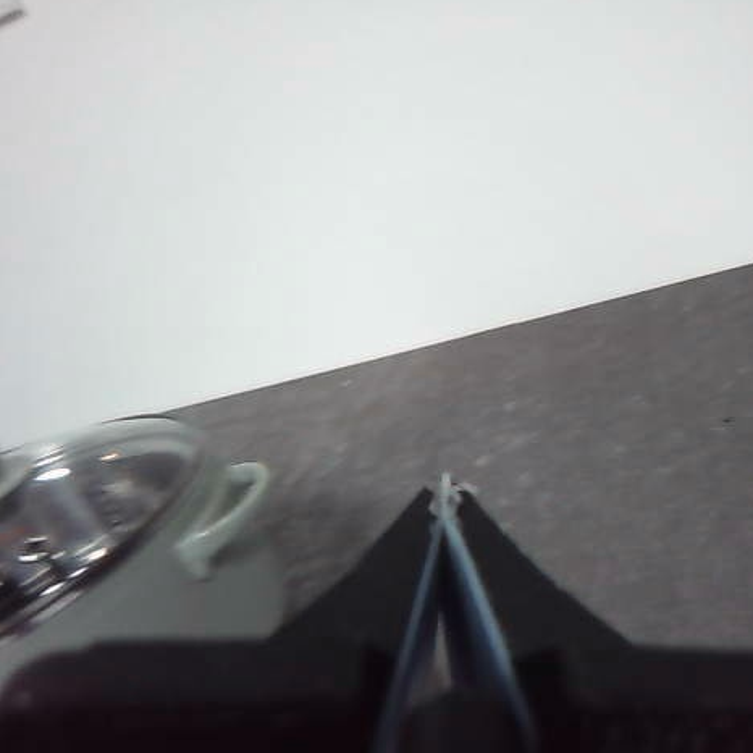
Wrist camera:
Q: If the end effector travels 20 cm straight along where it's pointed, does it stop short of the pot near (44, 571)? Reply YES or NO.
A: YES
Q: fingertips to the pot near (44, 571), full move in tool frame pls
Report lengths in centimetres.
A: left by 26.1 cm, down by 22.2 cm, forward by 28.6 cm
